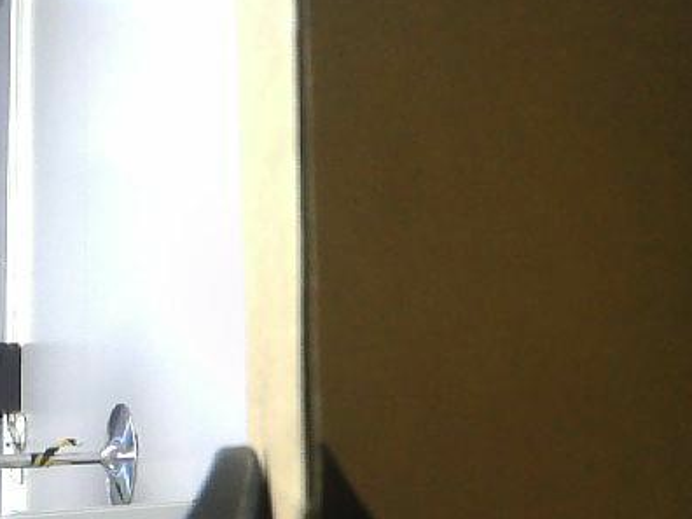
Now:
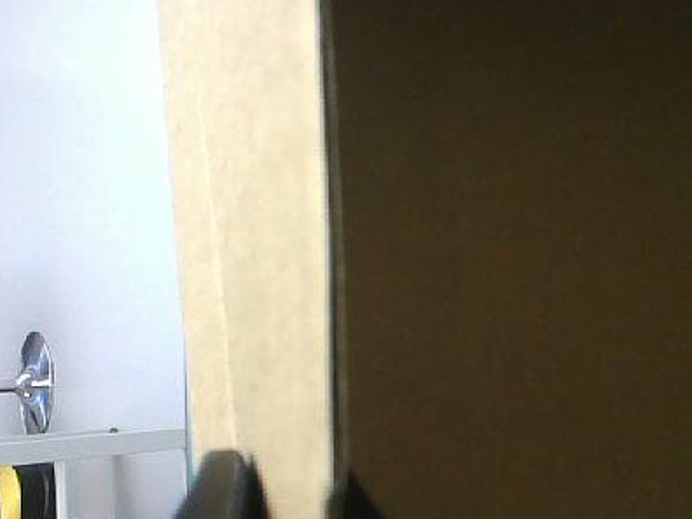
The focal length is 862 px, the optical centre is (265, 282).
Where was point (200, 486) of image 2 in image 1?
on the gripper
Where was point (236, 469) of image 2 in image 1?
on the gripper
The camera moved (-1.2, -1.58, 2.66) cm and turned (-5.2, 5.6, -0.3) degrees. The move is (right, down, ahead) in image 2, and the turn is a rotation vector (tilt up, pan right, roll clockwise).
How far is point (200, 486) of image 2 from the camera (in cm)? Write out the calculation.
Same point in image 1: it moves with the camera, so can't triangulate
Depth by eye ≈ 10.4 cm
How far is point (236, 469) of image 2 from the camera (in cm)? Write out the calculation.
Same point in image 1: it moves with the camera, so can't triangulate
Depth by eye ≈ 10.6 cm
